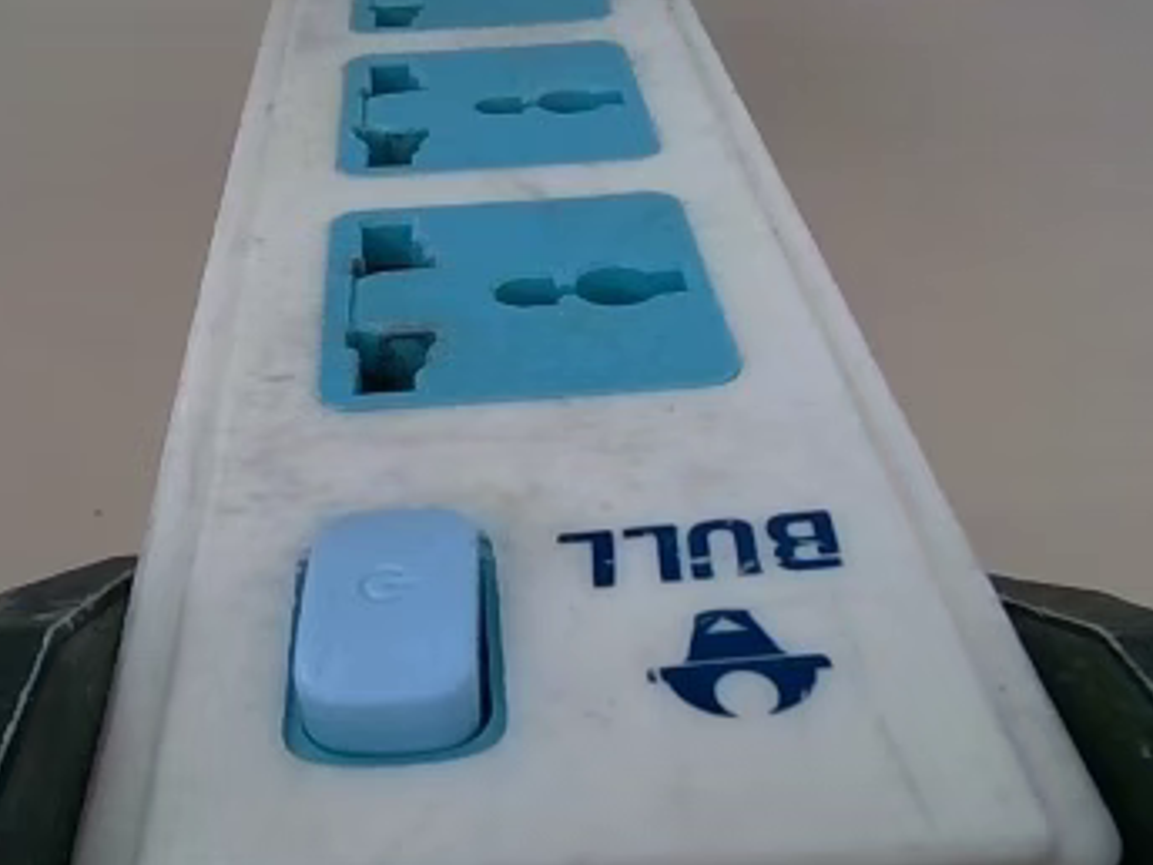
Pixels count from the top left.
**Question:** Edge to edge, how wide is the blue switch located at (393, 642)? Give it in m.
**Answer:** 0.011 meters.

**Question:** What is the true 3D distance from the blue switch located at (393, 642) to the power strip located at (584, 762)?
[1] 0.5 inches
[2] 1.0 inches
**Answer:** 1

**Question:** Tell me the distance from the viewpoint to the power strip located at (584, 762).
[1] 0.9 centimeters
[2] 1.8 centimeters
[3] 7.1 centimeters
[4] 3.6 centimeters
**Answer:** 3

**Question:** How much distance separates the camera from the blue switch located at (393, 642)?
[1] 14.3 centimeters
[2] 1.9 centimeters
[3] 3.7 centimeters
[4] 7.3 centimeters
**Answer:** 4

